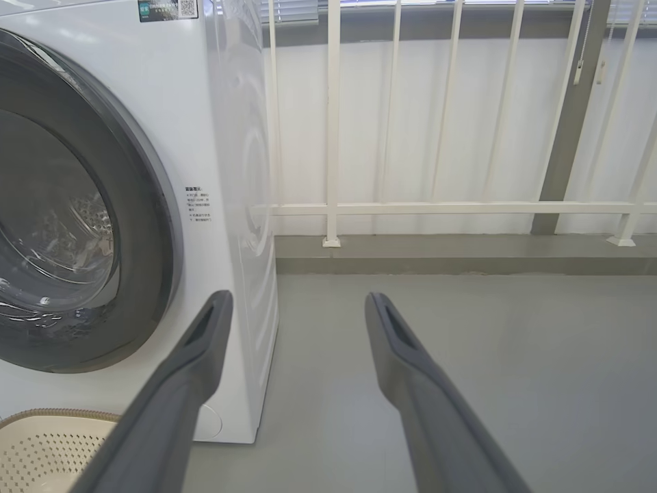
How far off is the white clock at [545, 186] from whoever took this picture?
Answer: I don't see a white clock.
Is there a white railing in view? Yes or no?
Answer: Yes.
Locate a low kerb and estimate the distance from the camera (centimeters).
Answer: [467, 257], 116.6 centimeters
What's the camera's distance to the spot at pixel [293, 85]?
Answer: 106.3 centimeters.
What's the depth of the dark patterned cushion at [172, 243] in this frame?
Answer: I can't answer that: there isn't a dark patterned cushion in the photo.
